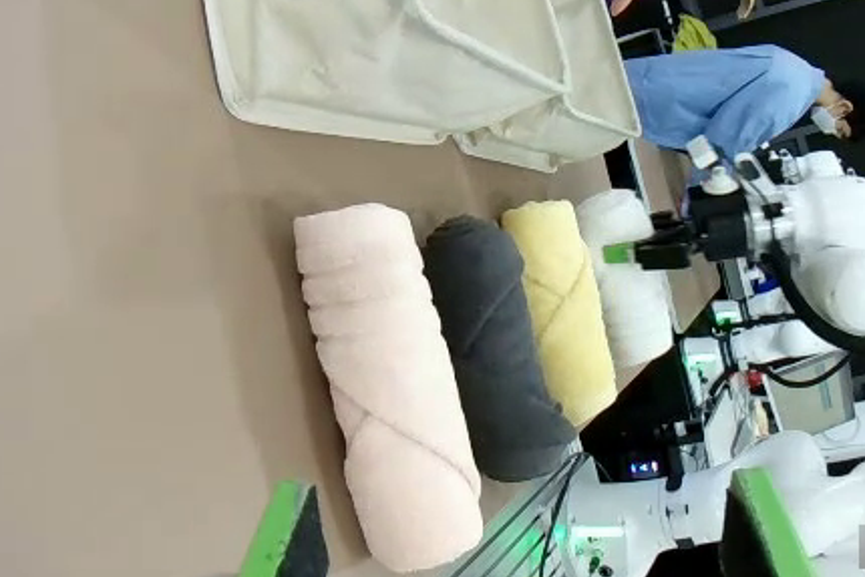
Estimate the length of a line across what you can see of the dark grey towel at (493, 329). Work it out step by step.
True span: about 20.3 cm
Edge pixels: (463, 218), (532, 474)
Apparent span = sqrt((532 - 463)^2 + (474 - 218)^2) = 265 px
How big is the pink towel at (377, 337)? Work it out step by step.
True span: about 21.0 cm
Edge pixels: (345, 210), (434, 563)
Apparent span = sqrt((434 - 345)^2 + (563 - 210)^2) = 364 px
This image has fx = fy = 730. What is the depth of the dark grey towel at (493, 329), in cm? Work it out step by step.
Distance from the camera = focal length * true span / apparent span = 730 * 20.3 / 265 = 55.9 cm
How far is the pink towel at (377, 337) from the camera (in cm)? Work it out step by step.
Distance from the camera = focal length * true span / apparent span = 730 * 21.0 / 364 = 42.1 cm
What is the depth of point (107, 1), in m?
0.326
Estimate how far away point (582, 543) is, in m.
1.029
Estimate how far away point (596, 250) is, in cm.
87.2
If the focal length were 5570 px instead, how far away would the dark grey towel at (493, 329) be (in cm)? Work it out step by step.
Distance from the camera = focal length * true span / apparent span = 5570 * 20.3 / 265 = 426.7 cm
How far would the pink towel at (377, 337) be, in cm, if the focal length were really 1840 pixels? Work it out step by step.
Distance from the camera = focal length * true span / apparent span = 1840 * 21.0 / 364 = 106.2 cm
